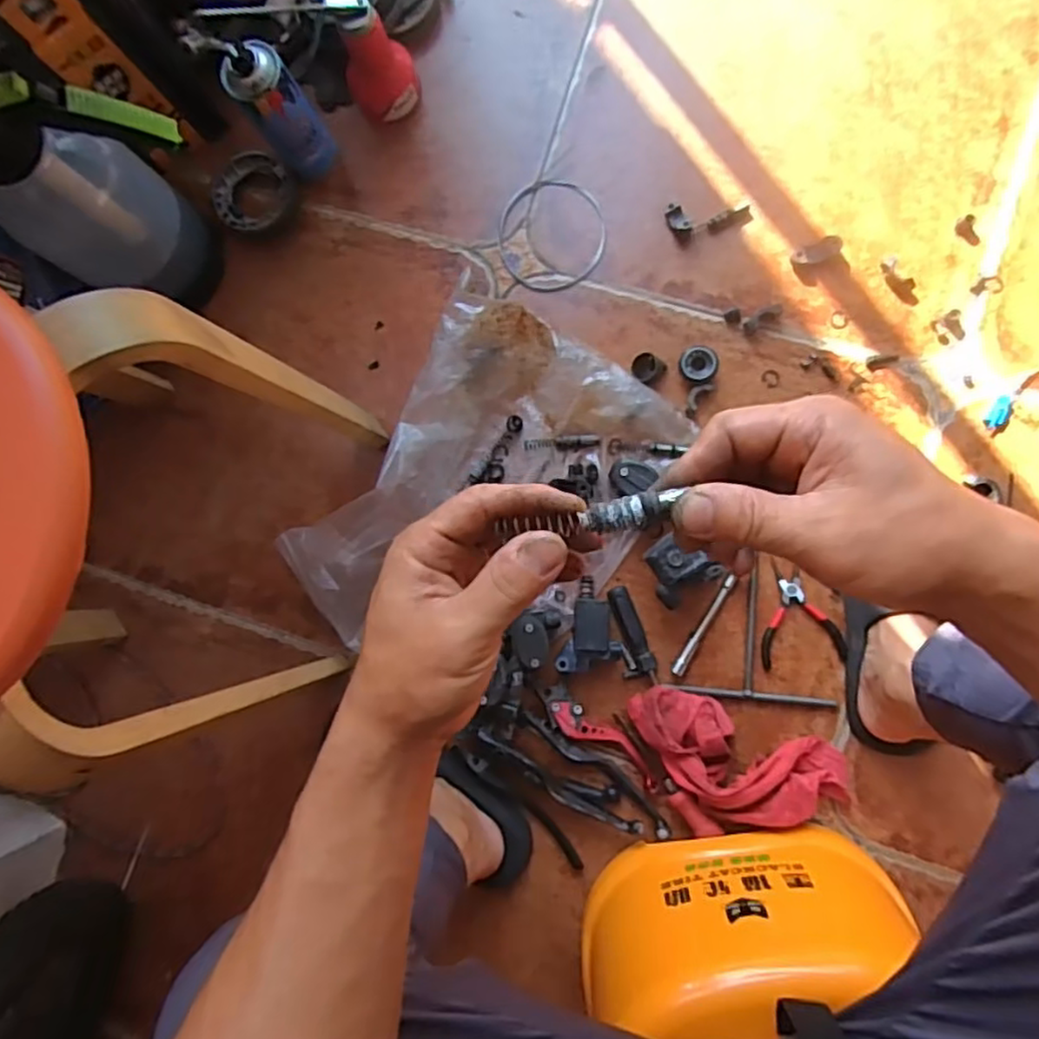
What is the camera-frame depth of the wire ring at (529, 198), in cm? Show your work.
Opposite edges: (550, 178), (550, 294)
Actual size across the line of sight ≈ 13.4 cm
Size in the image = 294 - 178 = 116 px
Focal length ≈ 680 px
Distance from the camera = focal length × actual size / size in the image = 680 × 13.4 / 116 = 78.6 cm
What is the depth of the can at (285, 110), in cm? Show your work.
Opposite edges: (233, 46), (325, 176)
Actual size across the line of sight ≈ 17.6 cm
Size in the image = √((325 - 233)² + (176 - 46)²) = 159 px
Distance from the camera = focal length × actual size / size in the image = 680 × 17.6 / 159 = 75.3 cm
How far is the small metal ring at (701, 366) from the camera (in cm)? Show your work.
Opposite edges: (678, 366), (719, 366)
Actual size across the line of sight ≈ 4.5 cm
Size in the image = 719 - 678 = 41 px
Distance from the camera = focal length × actual size / size in the image = 680 × 4.5 / 41 = 74.6 cm
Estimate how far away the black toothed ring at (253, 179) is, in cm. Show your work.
Opposite edges: (211, 195), (300, 195)
Actual size across the line of sight ≈ 10.9 cm
Size in the image = 300 - 211 = 89 px
Distance from the camera = focal length × actual size / size in the image = 680 × 10.9 / 89 = 83.3 cm
